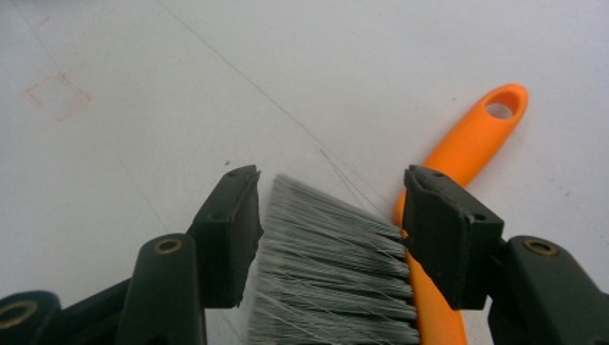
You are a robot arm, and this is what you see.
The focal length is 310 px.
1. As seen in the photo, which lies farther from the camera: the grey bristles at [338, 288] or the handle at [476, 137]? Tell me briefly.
I think the handle.
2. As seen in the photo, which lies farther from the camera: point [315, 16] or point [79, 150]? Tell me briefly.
I think point [315, 16].
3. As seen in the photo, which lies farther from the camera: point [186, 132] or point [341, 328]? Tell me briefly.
I think point [186, 132].
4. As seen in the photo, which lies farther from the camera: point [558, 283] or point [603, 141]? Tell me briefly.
I think point [603, 141].
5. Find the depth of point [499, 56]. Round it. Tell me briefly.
It's 21 cm away.
